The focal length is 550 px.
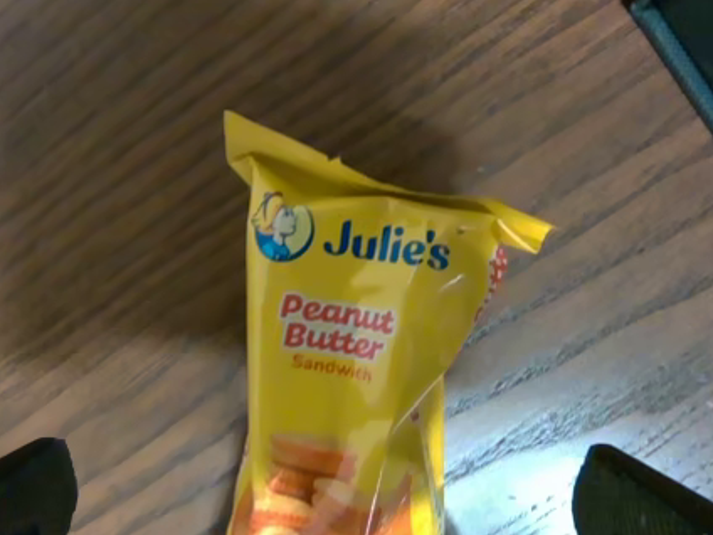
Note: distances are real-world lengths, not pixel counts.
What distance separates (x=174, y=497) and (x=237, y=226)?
7.1cm

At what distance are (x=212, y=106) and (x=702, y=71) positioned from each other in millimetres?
109

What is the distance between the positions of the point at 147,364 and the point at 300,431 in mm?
50

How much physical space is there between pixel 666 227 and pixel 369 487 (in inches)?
3.53

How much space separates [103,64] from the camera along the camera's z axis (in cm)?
12.5

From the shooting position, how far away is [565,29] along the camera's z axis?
0.125 meters

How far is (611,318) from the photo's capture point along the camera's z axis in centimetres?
13.2

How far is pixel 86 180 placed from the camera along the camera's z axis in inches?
5.00

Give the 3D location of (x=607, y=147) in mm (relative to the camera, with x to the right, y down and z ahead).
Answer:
(57, -27, 128)

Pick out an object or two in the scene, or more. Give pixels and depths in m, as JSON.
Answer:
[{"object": "yellow packet", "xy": [350, 396], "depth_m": 0.102}]

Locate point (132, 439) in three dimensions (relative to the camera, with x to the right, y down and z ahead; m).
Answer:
(-0.057, 0.044, 0.133)

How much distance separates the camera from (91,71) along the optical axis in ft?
0.409

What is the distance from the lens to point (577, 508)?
0.097 metres

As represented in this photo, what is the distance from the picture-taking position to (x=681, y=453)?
0.135 meters

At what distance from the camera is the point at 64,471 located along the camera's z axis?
9.0 cm
